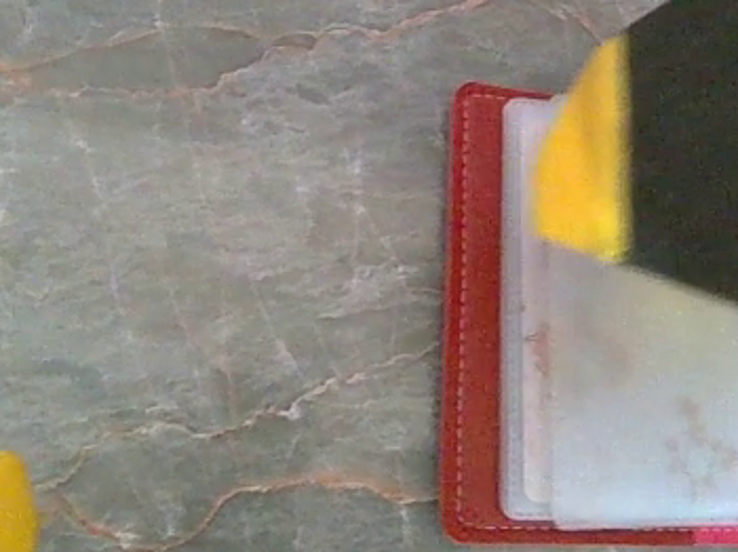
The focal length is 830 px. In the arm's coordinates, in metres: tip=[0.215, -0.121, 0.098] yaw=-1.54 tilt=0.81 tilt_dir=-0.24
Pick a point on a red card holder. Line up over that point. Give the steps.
Red card holder: pixel (471, 342)
Going straight down, the gripper lands at: (332, 460)
Offset right in the image ≈ 0.030 m
Offset up in the image ≈ 0.025 m
Image right, in the arm's axes = (cos(yaw), sin(yaw)) = (cos(-1.54), sin(-1.54)) = (0.031, -1.000)
Image up, in the arm's axes = (-sin(yaw), cos(yaw)) = (1.000, 0.031)
Move = offset right × image right + offset up × image up = 0.030 × (0.031, -1.000) + 0.025 × (1.000, 0.031) = (0.026, -0.029) m
New position = tip + move = (0.215, -0.121) + (0.026, -0.029) = (0.241, -0.150) m
Length of the move = √(0.026² + (-0.029)²) = 0.039 m
Already lined up (within 0.02 m)? 0.039 ≥ 0.02, so no
